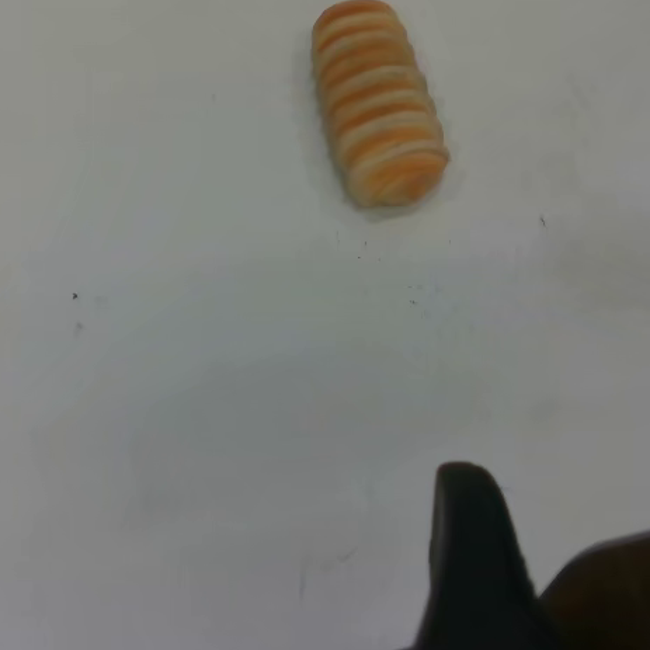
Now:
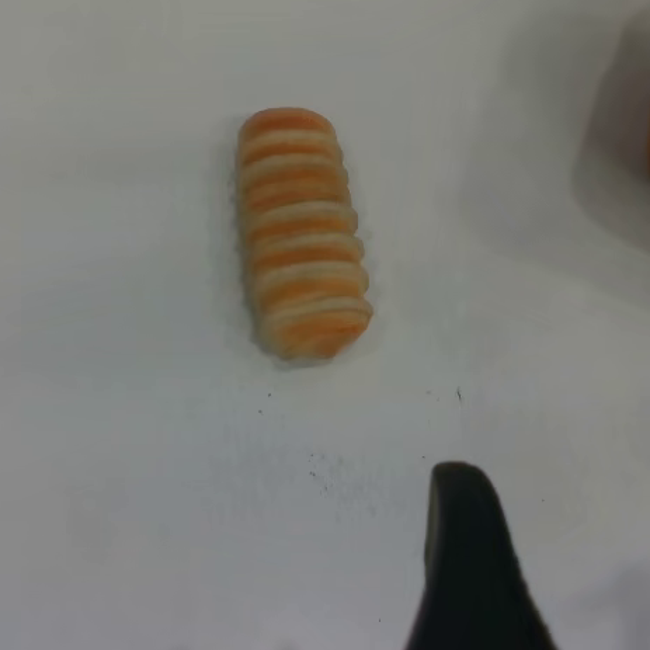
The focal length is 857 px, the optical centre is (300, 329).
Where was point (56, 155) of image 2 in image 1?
[158, 80]
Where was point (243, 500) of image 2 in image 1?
[351, 329]
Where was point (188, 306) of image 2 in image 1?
[284, 182]
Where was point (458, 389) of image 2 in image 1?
[541, 217]
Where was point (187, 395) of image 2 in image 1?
[291, 252]
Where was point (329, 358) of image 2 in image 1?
[415, 207]
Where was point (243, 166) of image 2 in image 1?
[317, 56]
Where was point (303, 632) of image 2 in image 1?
[419, 429]
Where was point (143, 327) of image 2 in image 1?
[247, 204]
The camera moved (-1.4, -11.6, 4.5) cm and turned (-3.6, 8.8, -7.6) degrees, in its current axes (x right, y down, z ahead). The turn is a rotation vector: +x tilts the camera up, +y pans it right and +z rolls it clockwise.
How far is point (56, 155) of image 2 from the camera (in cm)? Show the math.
Match in image 1: (158, 80)
Lens distortion: small
With the camera's turn undone = (158, 80) rotated by (3.6, -8.8, 7.6) degrees = (54, -16)
Disparity in y = -16 - 155 = -171 px
Pixels from centre = -16 - 329 = -345 px
Depth = (focal length * move down - pixels from centre * move ahead) / disparity = (857 * (-11.6) - (-345) * 4.5) / (-171) = (-9941.2 - (-1552.5)) / (-171) = -8388.7 / (-171) = 49.1 cm
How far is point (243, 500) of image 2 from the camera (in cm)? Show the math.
Match in image 1: (351, 329)
Lens distortion: small
With the camera's turn undone = (351, 329) rotated by (3.6, -8.8, 7.6) degrees = (223, 273)
Disparity in y = 273 - 500 = -227 px
Pixels from centre = 273 - 329 = -56 px
Depth = (focal length * move down - pixels from centre * move ahead) / disparity = (857 * (-11.6) - (-56) * 4.5) / (-227) = (-9941.2 - (-252)) / (-227) = -9689.2 / (-227) = 42.7 cm
